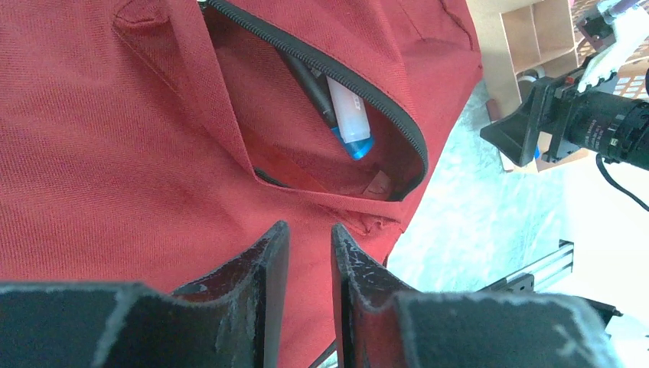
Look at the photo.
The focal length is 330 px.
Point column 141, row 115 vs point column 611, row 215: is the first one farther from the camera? no
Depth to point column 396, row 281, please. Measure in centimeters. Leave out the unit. 8.2
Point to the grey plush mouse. can't see any grey plush mouse
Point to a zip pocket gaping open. column 337, row 154
